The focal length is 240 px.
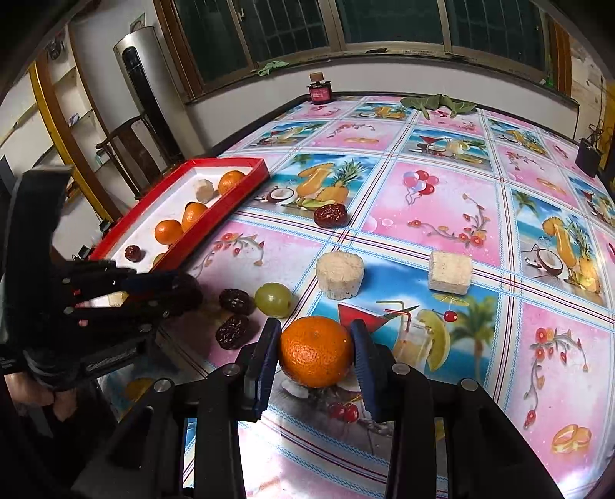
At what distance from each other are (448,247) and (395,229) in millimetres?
47

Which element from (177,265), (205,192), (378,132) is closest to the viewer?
(177,265)

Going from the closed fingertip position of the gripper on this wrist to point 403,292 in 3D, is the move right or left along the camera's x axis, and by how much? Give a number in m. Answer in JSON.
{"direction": "right", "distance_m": 0.060}

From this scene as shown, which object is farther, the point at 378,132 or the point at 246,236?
the point at 378,132

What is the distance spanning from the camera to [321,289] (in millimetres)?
161

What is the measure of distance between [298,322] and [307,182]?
0.197 metres

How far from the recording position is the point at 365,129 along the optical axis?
344mm

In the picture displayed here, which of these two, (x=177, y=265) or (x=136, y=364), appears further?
(x=177, y=265)

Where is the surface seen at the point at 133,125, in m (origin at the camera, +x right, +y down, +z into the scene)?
(-1.276, -0.984, 1.079)

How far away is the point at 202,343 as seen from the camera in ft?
0.517

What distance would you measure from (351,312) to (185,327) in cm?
13.4

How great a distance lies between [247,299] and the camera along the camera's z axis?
0.162m

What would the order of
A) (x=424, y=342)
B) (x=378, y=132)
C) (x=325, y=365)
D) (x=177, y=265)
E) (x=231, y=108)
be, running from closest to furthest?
(x=325, y=365)
(x=424, y=342)
(x=177, y=265)
(x=378, y=132)
(x=231, y=108)

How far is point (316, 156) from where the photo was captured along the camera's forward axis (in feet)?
0.992

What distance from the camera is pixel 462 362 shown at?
4.41 inches

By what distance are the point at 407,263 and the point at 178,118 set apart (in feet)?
6.773

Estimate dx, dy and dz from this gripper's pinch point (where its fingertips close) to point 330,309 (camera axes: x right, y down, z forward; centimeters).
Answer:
(1.0, -0.6, 2.7)

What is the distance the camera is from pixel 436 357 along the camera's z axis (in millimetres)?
119

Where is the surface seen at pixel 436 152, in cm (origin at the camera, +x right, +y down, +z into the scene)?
(16.1, -14.8, 25.6)

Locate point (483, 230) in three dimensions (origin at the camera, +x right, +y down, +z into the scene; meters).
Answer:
(0.148, -0.030, 0.166)

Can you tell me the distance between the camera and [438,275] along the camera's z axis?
0.129m

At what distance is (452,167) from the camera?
0.229m

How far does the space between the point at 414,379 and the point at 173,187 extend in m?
0.427

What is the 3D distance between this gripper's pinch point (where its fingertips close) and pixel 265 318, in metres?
0.048

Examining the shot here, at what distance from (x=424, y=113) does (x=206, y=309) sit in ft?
1.605

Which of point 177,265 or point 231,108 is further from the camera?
point 231,108

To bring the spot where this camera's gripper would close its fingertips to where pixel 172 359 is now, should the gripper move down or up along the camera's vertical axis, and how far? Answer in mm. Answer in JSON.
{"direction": "down", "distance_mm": 39}
